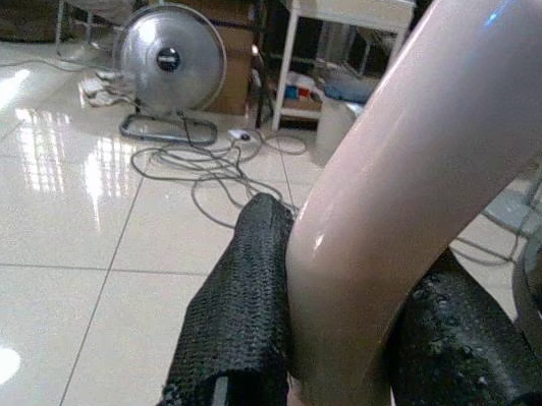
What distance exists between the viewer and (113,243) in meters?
1.108

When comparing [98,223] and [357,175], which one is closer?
[357,175]

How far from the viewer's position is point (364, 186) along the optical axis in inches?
2.46

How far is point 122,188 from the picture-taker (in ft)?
4.321

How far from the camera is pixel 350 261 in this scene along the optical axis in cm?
6.2

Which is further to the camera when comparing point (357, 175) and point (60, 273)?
point (60, 273)

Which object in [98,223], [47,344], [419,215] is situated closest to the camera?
[419,215]

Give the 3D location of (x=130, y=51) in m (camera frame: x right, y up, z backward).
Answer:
(-0.515, 0.560, -1.521)

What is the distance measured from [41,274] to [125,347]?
11.65 inches

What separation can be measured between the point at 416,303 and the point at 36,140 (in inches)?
65.50

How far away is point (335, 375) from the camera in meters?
0.072

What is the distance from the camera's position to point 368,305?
0.063m

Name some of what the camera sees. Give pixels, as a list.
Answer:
- standing fan [170, 71]

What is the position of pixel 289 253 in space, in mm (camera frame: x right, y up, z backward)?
(3, -9, -74)

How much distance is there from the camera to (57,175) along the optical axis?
1323 millimetres

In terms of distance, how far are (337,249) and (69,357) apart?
35.99 inches

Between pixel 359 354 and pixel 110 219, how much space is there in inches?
47.74

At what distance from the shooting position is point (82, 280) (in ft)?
3.253
